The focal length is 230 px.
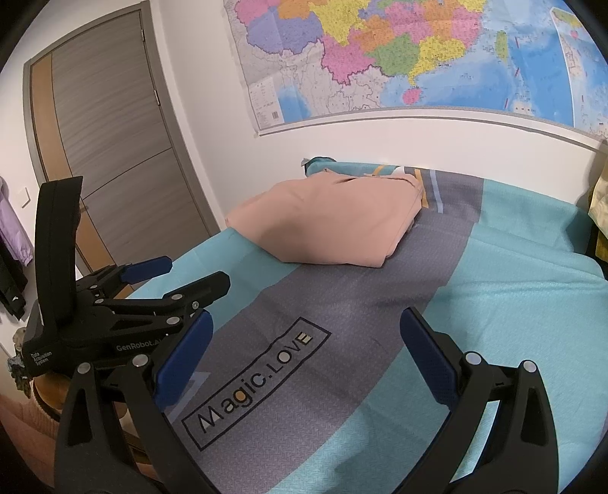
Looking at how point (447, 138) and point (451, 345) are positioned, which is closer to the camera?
point (451, 345)

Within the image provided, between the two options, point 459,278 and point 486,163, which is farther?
point 486,163

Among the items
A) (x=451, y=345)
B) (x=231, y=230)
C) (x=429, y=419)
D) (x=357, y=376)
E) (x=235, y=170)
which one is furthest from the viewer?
(x=235, y=170)

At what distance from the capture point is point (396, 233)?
0.25 metres

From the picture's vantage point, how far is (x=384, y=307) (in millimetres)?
211

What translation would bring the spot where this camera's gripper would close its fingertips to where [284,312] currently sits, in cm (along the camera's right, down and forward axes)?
(-2.1, 3.4, 11.3)

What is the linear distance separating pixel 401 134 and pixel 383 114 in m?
0.05

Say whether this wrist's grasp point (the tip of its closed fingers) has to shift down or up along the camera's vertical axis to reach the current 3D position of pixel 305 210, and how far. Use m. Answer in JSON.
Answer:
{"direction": "up", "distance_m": 0.086}

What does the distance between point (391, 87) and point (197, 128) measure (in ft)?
3.49

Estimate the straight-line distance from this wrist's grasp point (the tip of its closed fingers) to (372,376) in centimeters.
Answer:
8.8

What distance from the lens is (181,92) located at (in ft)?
3.12

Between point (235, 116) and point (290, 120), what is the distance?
1.013 feet

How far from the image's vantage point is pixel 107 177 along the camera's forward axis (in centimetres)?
94.7

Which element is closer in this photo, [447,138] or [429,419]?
[429,419]

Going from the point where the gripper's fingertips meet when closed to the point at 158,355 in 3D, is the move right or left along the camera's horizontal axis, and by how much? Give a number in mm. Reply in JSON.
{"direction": "left", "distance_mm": 55}

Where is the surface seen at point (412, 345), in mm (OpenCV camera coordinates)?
(52, 47, 96)

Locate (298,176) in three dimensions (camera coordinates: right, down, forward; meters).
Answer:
(-0.016, -0.198, 0.645)

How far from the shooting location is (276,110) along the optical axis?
1.826 feet

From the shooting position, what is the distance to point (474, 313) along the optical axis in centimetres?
16.5

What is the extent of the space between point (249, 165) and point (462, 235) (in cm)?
76.1

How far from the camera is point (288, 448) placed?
0.12m

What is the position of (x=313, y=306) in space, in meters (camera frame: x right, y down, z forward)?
(0.010, 0.062, 0.241)

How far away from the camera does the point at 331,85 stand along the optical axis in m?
0.40

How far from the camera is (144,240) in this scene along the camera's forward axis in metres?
1.21

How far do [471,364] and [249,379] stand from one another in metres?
0.18

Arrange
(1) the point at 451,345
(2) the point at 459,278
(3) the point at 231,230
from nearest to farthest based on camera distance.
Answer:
1. (1) the point at 451,345
2. (2) the point at 459,278
3. (3) the point at 231,230

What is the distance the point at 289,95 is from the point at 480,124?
434 millimetres
